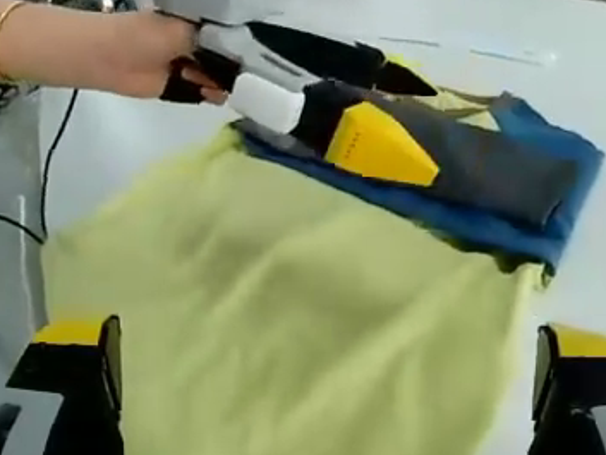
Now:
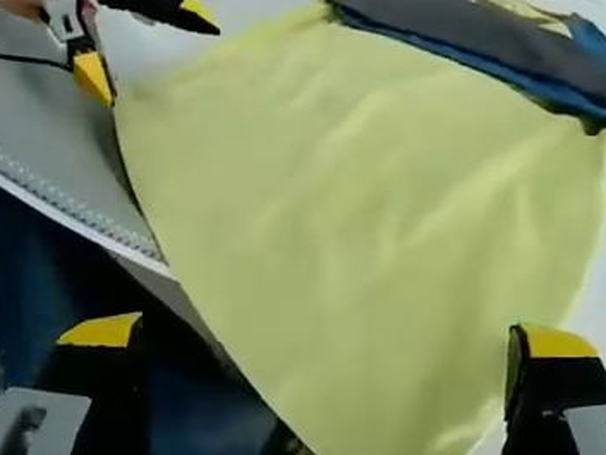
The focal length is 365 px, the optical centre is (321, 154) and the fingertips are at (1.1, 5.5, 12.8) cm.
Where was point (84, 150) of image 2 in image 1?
[20, 312]
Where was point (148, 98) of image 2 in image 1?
[70, 251]
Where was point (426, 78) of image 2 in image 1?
[324, 223]
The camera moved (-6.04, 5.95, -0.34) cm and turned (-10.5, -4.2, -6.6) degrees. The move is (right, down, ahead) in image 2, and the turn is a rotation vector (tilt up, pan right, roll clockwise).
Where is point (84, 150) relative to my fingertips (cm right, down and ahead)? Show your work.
Match in image 1: (20, 312)
Lens distortion: too large to triangulate
Depth ≈ 20.9 cm
Right of the camera ≈ -15.9 cm
Down from the camera ≈ -0.3 cm
Offset = (right, down, depth) - fingertips = (-15.9, -0.3, 20.9) - (1.1, 5.5, 12.8) = (-17.0, -5.8, 8.1) cm
Between the fingers? no
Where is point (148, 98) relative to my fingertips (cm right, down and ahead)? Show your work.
Match in image 1: (70, 251)
Lens distortion: too large to triangulate
Depth ≈ 30.2 cm
Right of the camera ≈ -15.7 cm
Down from the camera ≈ -5.0 cm
Offset = (right, down, depth) - fingertips = (-15.7, -5.0, 30.2) - (1.1, 5.5, 12.8) = (-16.8, -10.5, 17.4) cm
Between the fingers? no
